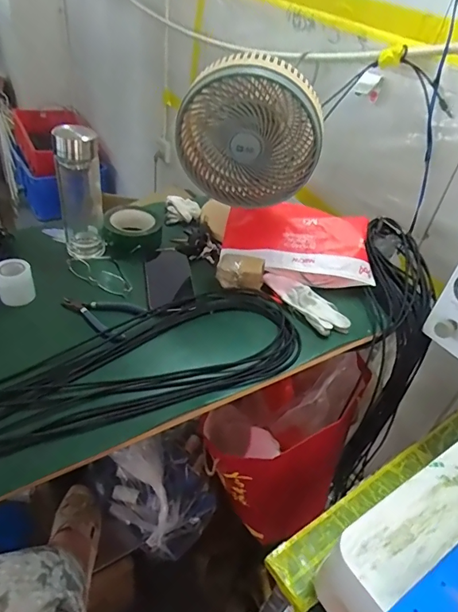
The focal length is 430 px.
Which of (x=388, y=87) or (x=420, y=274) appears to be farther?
(x=388, y=87)

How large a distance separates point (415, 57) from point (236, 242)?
0.498 meters

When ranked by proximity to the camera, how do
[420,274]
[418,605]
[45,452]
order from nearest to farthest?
[418,605], [45,452], [420,274]

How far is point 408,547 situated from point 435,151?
72.9 centimetres

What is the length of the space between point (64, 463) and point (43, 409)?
8.2cm

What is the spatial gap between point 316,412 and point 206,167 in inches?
18.10

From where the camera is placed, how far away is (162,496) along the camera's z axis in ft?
2.528

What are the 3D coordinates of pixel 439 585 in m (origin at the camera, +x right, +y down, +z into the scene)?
(0.211, 0.280, 0.430)

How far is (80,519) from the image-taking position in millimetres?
776

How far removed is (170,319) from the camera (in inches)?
25.43

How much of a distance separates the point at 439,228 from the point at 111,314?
2.270 feet

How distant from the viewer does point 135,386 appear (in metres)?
0.553

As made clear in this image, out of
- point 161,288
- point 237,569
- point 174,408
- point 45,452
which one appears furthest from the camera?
point 237,569

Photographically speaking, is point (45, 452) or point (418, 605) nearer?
point (418, 605)

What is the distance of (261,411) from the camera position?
78.7 cm

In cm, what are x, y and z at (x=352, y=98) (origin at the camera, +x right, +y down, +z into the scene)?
(27.6, -46.3, 99.2)

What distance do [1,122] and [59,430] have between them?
1090 millimetres

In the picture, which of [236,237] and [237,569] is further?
[237,569]

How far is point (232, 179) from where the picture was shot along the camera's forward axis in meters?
0.778

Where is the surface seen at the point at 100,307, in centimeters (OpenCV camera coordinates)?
(-19.7, 0.2, 65.7)

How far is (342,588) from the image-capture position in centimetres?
53.9

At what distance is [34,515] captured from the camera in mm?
845

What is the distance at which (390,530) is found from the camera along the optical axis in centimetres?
50.5
